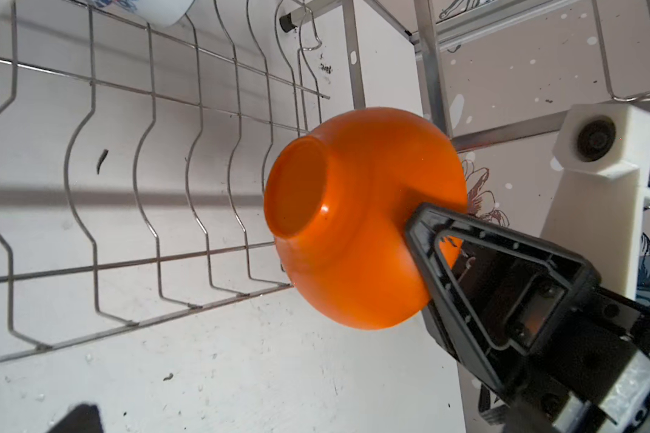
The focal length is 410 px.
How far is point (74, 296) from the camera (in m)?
0.23
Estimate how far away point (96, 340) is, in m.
0.23
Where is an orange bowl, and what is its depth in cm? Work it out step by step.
Pixel: (356, 174)
Edge pixels: (319, 311), (400, 110)
Size in the image = √((400 − 319)² + (311 − 110)²) = 217 px
Physical size ≈ 9.8 cm
Depth = focal length × physical size / size in the image = 410 × 9.8 / 217 = 18.5 cm
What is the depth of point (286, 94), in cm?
41.3
